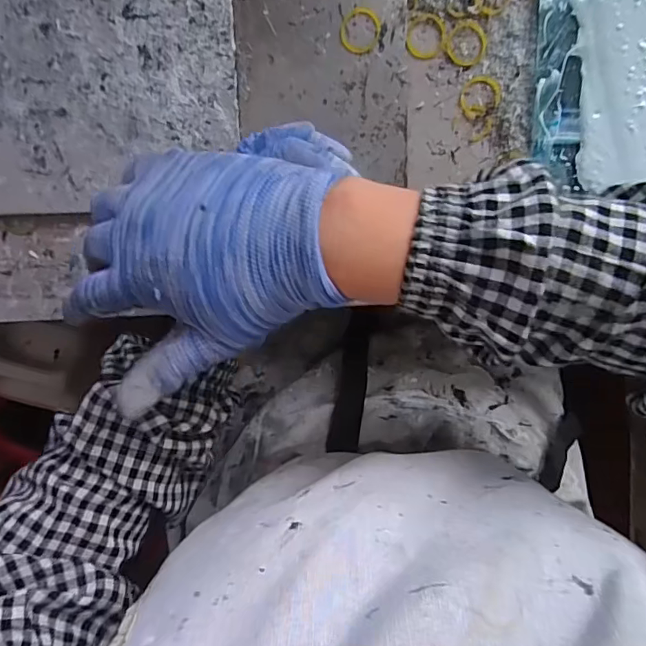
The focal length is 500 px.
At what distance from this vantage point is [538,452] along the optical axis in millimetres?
425

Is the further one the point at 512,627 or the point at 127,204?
the point at 127,204

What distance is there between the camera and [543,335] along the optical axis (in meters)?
0.238

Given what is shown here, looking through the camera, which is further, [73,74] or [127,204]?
[73,74]

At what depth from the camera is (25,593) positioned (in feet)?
0.863

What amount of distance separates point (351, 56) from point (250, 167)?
16.8 cm

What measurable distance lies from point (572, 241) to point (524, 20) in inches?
9.32

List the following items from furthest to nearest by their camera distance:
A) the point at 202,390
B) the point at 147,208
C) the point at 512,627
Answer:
the point at 202,390 → the point at 147,208 → the point at 512,627

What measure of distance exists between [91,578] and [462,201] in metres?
0.288

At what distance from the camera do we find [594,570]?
0.191 meters

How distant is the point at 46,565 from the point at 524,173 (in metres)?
0.327

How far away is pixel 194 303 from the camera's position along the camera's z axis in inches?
9.32

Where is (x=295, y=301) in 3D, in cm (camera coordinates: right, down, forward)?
(-1.3, -1.0, 23.8)

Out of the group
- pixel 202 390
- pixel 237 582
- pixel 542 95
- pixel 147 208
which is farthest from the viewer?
pixel 542 95

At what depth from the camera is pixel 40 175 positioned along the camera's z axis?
0.359 m

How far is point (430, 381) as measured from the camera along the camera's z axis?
479 millimetres

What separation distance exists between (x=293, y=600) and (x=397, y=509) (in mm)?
71

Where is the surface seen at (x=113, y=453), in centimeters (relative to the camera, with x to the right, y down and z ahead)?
(-12.9, 8.0, 30.6)

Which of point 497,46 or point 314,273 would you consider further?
point 497,46

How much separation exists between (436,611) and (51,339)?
2.190 feet

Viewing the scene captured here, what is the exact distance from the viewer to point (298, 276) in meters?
0.230

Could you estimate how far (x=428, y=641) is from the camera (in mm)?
169

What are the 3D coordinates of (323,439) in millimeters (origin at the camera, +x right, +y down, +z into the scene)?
(0, 94, 401)
